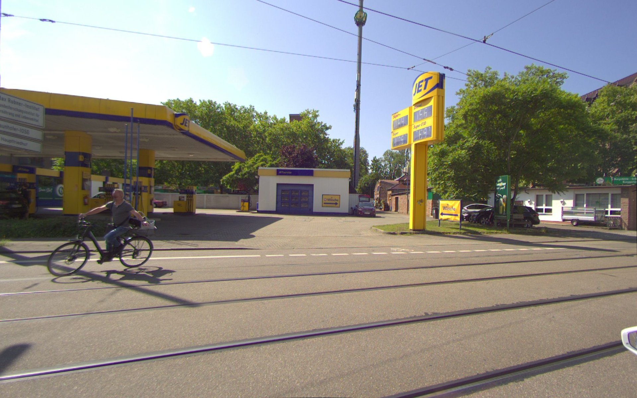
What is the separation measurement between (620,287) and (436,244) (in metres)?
6.50

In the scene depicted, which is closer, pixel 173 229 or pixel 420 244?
pixel 420 244

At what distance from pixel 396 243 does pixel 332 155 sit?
4528cm

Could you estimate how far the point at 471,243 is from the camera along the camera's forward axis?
13.2 m

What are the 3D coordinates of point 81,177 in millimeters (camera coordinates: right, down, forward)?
(-13230, -1269, 18069)

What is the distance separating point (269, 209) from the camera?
3328cm

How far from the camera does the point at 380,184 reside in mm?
71387

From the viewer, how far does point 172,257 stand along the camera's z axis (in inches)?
329

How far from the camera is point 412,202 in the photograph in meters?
17.5

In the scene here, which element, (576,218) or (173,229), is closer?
(173,229)

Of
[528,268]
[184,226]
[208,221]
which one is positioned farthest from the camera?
[208,221]

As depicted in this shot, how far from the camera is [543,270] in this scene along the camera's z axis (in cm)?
761

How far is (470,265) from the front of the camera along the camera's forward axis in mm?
8089

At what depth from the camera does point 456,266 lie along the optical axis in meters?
8.02

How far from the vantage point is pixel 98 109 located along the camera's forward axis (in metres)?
14.3

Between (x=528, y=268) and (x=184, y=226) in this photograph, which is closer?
(x=528, y=268)

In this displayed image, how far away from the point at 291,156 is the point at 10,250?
127 ft

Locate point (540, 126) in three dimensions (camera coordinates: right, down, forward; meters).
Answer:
(15.28, -4.99, 22.76)

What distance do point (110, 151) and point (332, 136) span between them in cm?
3738

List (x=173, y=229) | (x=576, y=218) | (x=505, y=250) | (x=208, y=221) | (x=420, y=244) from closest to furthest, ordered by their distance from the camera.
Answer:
1. (x=505, y=250)
2. (x=420, y=244)
3. (x=173, y=229)
4. (x=208, y=221)
5. (x=576, y=218)

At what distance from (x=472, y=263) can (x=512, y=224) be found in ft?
52.1

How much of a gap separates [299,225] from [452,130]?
13.1 meters

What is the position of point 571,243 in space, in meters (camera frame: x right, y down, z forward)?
(10.71, 1.72, 13.95)
